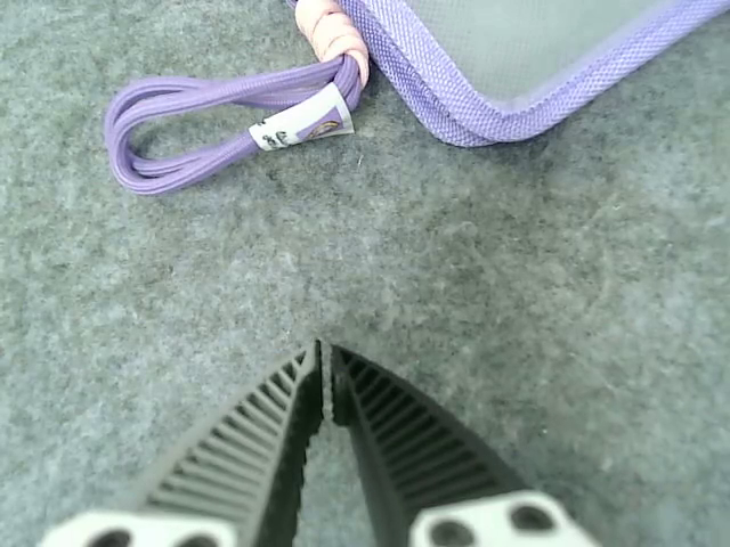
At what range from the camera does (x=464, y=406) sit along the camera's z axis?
0.492ft

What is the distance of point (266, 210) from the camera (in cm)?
16.9

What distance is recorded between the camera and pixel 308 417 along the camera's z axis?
0.12m

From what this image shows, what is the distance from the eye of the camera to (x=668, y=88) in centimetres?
17.6

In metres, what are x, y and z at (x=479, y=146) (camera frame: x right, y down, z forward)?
(0.039, -0.042, 0.171)

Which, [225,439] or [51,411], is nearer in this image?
[225,439]

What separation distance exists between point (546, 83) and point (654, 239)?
62 millimetres

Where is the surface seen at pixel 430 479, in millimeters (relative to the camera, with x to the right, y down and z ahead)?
(11, 34, 86)

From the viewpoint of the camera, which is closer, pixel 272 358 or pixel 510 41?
pixel 272 358

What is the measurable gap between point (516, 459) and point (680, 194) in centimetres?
9.9

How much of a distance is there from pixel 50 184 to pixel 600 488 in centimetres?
19.5

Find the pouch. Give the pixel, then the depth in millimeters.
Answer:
(513, 67), 180 millimeters

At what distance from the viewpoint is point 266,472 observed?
0.09 metres

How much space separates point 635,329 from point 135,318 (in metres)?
0.15

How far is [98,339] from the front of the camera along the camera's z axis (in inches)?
6.26

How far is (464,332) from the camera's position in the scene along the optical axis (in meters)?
0.16

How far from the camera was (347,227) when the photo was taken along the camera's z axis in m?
0.17
